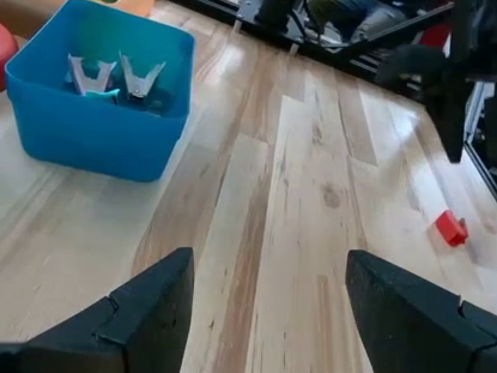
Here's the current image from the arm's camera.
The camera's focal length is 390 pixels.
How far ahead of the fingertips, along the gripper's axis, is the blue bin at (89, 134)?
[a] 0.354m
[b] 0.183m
[b]
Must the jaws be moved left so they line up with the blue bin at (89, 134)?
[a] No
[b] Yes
[b]
